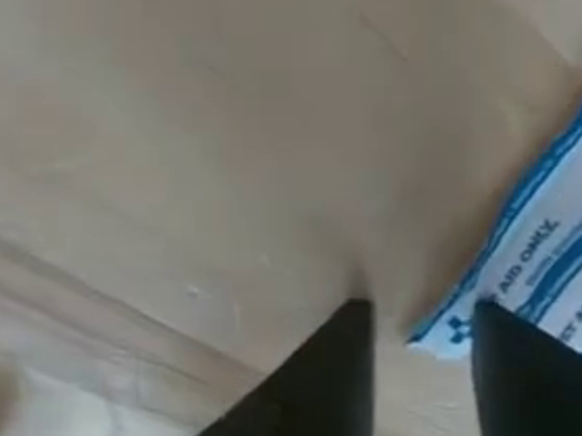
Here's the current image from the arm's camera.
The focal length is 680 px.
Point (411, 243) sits 3.4 inches from the camera.
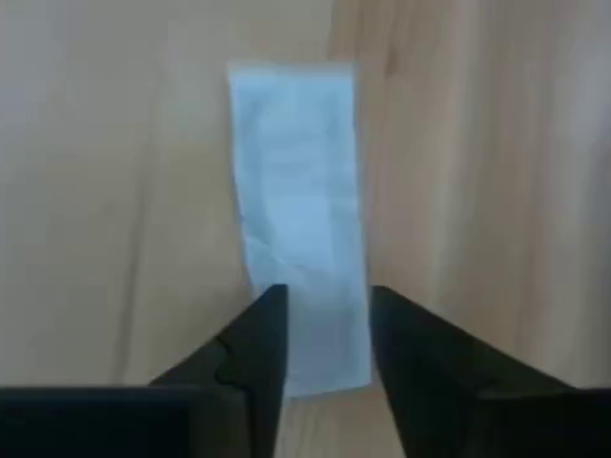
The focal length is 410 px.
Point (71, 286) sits 3.9 inches from the camera.
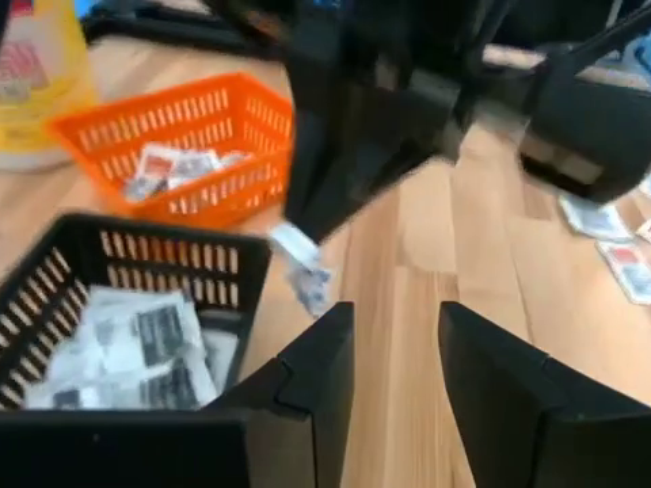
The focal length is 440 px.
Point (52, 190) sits 13.3 inches from the camera.
